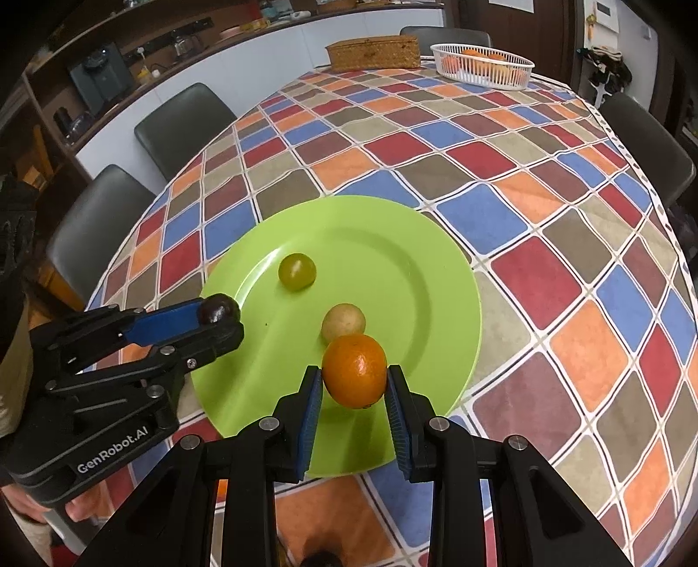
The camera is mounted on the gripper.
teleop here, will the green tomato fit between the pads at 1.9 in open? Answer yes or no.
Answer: Yes.
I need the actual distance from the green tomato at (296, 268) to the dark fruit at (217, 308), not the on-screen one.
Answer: ~2.9 in.
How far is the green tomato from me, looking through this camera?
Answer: ~7.8 in.
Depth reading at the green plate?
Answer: ~8.3 in.
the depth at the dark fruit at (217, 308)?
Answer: ~5.5 in.
